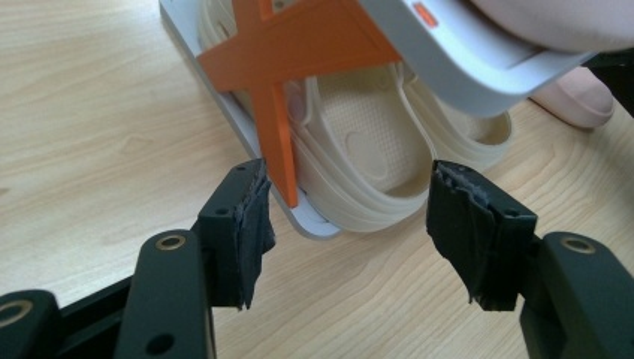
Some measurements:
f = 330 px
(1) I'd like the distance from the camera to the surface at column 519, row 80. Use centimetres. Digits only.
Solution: 9.8
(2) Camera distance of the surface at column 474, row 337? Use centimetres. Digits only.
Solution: 24.5
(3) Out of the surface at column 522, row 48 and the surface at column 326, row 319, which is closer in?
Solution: surface at column 522, row 48
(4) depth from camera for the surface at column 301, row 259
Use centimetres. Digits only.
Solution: 22.9
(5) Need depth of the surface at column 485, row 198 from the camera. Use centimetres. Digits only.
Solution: 7.9
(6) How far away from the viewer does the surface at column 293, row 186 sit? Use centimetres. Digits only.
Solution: 22.0
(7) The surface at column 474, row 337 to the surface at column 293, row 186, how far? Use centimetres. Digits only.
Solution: 18.0
